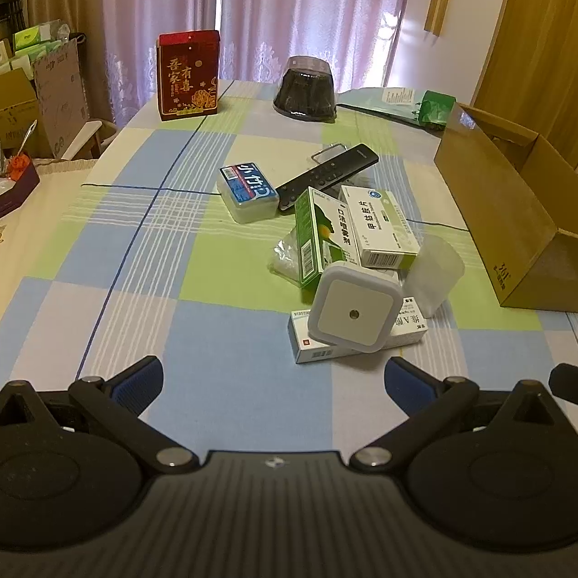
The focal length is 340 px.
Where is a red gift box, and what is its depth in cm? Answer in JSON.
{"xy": [187, 74], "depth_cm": 49.4}
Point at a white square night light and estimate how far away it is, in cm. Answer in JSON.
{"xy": [352, 314], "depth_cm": 25.0}
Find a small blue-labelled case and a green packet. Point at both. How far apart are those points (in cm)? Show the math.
Small blue-labelled case: at (248, 191), depth ~ 38.9 cm
Green packet: at (433, 106), depth ~ 61.1 cm
Gap across the image ~ 46.0 cm
Depth gap = 61.1 - 38.9 = 22.2 cm
Distance = sqrt(gap across the image**2 + depth gap**2) = sqrt(46.0**2 + 22.2**2) = 51.1 cm
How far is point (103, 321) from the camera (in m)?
0.29
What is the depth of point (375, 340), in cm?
25.5
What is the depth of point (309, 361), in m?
0.29
